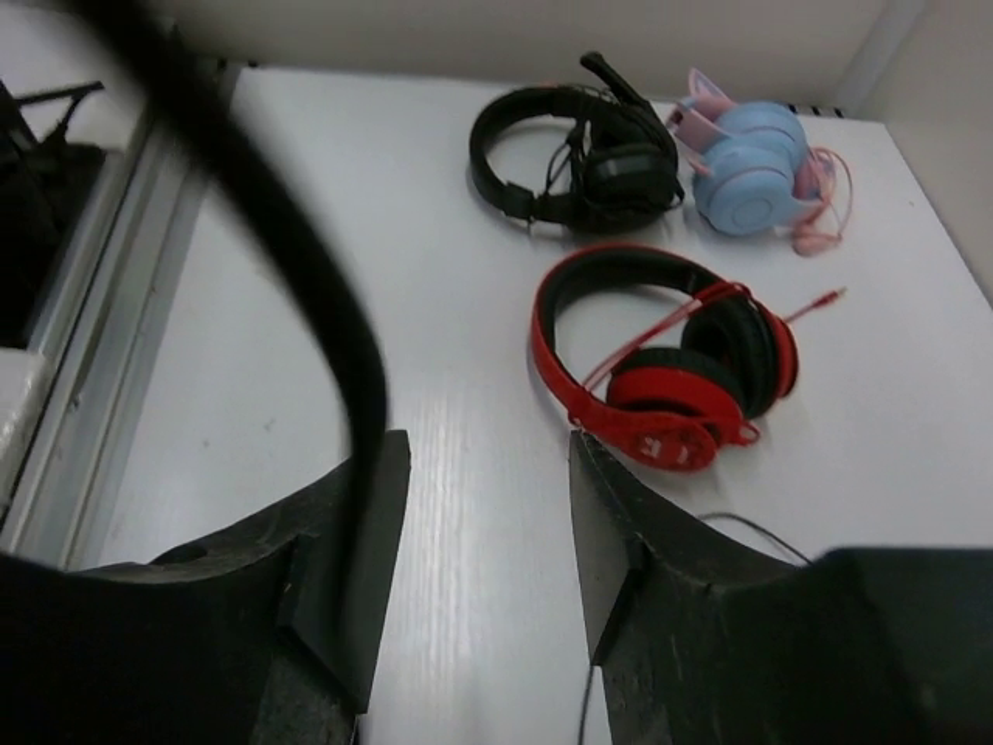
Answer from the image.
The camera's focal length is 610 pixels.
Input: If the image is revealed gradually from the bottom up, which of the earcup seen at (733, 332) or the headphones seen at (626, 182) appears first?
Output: The earcup.
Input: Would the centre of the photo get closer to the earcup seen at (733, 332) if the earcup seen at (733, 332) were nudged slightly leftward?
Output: Yes.
